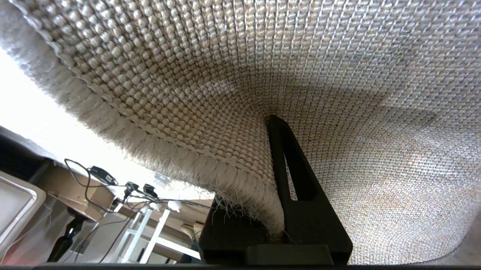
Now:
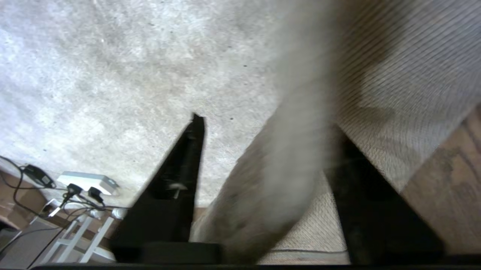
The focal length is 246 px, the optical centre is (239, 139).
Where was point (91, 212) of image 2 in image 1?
[150, 205]
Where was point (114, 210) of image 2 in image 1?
[169, 203]
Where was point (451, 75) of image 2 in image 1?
out of view
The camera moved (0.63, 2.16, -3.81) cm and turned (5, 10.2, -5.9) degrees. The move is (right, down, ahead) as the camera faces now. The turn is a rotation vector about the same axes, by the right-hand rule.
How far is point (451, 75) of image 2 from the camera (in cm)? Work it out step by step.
Same point in image 1: out of view, so can't triangulate
Depth ≈ 16.5 cm
